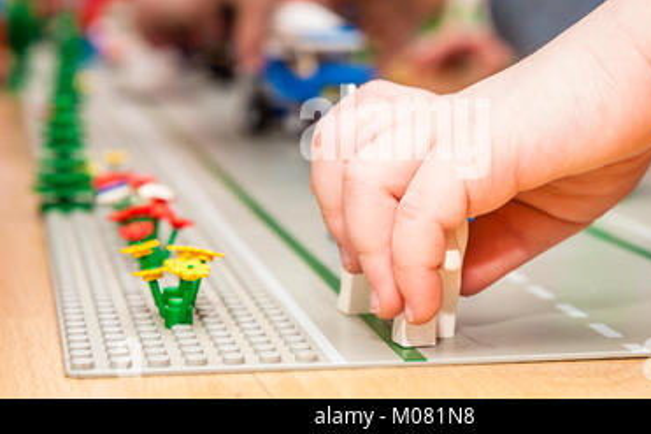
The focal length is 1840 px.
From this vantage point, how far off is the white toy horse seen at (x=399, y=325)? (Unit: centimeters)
Approx. 50.2 centimeters.
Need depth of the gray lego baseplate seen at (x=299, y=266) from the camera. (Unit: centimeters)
Approx. 59.4 centimeters.
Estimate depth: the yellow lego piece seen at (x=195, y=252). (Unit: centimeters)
Approx. 52.9 centimeters.
